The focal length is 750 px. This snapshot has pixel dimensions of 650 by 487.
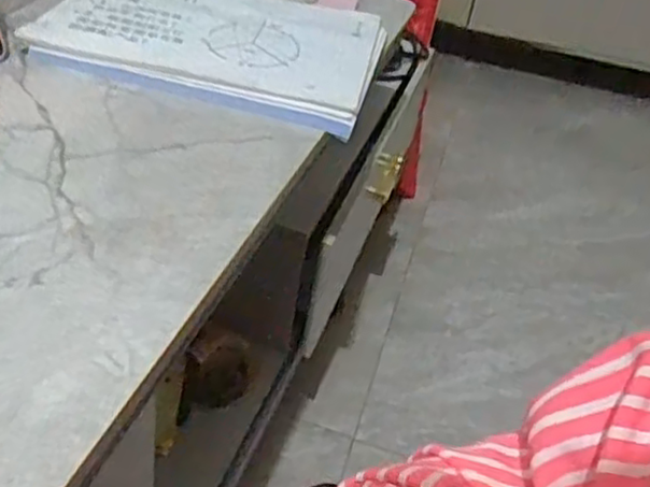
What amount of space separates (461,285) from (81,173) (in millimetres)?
927

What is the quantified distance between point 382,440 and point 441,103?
1116 mm

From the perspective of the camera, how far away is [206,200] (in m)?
0.504

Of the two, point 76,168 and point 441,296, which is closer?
point 76,168

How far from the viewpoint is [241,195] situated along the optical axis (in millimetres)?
515

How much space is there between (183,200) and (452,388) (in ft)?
2.388

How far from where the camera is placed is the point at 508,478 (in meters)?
0.314

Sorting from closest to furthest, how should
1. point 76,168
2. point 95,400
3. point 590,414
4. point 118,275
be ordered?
point 590,414
point 95,400
point 118,275
point 76,168

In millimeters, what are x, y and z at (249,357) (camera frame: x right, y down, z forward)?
(-90, 135, 884)

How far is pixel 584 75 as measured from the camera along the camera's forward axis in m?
2.413

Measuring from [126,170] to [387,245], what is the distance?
913mm

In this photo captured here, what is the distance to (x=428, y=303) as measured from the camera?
1.299 metres

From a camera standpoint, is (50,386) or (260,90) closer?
(50,386)

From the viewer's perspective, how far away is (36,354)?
0.374m

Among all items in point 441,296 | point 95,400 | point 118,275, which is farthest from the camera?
point 441,296

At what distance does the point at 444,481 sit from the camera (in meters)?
0.302

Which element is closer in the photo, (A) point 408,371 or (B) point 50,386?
(B) point 50,386

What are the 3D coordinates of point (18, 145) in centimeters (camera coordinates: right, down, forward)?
(-21.7, -6.9, 51.7)

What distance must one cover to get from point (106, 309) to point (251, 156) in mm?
195

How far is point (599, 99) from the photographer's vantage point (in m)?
2.265

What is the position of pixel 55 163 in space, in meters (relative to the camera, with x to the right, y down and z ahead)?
(-0.187, -0.055, 0.508)

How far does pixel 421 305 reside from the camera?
4.240ft

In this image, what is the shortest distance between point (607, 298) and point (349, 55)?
83.8cm
